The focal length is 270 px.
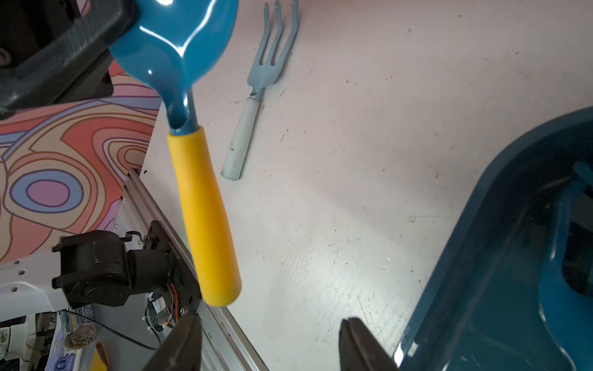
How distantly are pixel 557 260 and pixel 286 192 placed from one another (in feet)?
0.707

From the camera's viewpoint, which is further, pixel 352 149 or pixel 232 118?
pixel 232 118

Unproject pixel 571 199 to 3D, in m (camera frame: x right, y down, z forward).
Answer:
(0.156, 0.007, 0.166)

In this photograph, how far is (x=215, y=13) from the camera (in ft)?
0.333

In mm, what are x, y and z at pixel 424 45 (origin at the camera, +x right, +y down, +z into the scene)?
(109, -111, 236)

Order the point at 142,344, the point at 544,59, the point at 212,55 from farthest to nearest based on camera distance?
1. the point at 142,344
2. the point at 544,59
3. the point at 212,55

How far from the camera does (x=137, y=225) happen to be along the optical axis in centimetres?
53.2

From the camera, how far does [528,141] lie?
5.24 inches

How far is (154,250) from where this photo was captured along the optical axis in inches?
16.49

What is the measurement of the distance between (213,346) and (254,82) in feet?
1.084

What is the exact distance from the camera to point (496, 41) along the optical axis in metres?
0.206

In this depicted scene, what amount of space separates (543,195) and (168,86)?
0.721 ft

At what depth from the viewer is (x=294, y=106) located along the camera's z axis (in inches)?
12.48

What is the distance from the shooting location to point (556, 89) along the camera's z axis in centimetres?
18.3

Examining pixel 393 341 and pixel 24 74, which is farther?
pixel 393 341

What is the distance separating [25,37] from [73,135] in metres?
0.522

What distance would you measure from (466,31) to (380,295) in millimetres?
207

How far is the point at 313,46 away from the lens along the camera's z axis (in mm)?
312

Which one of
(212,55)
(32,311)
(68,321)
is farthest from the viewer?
(68,321)

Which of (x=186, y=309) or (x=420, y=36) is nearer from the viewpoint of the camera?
(x=420, y=36)

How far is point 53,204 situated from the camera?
0.539 meters

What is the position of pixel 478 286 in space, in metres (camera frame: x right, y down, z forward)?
(0.118, 0.061, 0.185)

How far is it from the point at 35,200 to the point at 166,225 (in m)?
0.318
